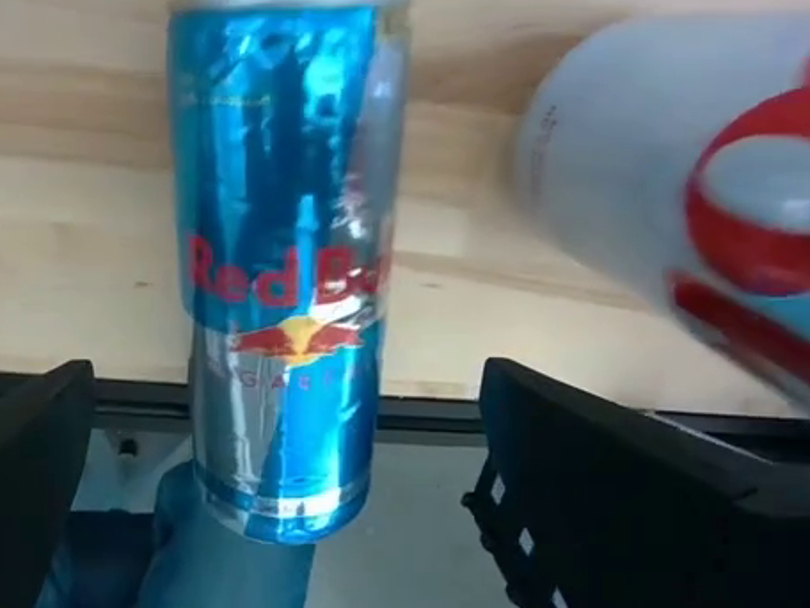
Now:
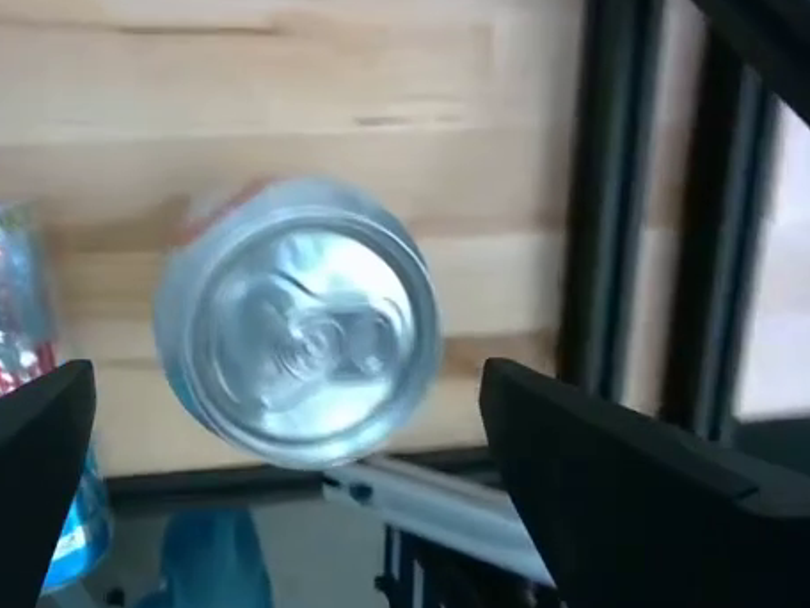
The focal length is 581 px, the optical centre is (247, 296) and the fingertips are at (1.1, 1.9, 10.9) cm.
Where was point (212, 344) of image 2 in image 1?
out of view
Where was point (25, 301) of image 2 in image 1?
[378, 157]
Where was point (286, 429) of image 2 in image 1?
out of view
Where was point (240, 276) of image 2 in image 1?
out of view
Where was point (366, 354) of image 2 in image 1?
out of view
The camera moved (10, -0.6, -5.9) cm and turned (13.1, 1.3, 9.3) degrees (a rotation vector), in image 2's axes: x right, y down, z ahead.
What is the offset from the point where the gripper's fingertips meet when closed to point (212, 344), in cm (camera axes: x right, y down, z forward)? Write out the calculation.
Match in image 1: out of view, so can't triangulate
Depth by eye ~ 14.5 cm
Right of the camera = (x - centre x) * depth / focal length = (212 - 247) * 14.5 / 581 = -0.9 cm
Down from the camera = (y - centre y) * depth / focal length = (344 - 296) * 14.5 / 581 = 1.2 cm
From the fingertips = (right, down, depth) - fingertips = (-0.9, 1.2, 14.5) - (1.1, 1.9, 10.9) = (-2.0, -0.7, 3.6) cm
Between the fingers? no
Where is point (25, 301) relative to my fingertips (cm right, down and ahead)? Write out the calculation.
Match in image 1: (378, 157)
Lens distortion: small
With the camera's turn undone = (378, 157) rotated by (-13.1, -1.3, -9.3) degrees = (348, 275)
Shift in x = 348 - 25 = 323 px
Pixels from centre = 348 - 247 = 101 px
Depth = (focal length * move right - pixels from centre * move ahead) / shift = (581 * 10 - 101 * (-5.9)) / 323 = (5810 - (-595.9)) / 323 = 6405.9 / 323 = 19.8 cm
Right of the camera = (x - centre x) * depth / focal length = (25 - 247) * 19.8 / 581 = -7.6 cm
Down from the camera = (y - centre y) * depth / focal length = (301 - 296) * 19.8 / 581 = 0.2 cm
From the fingertips = (right, down, depth) - fingertips = (-7.6, 0.2, 19.8) - (1.1, 1.9, 10.9) = (-8.7, -1.7, 8.9) cm
Between the fingers? no
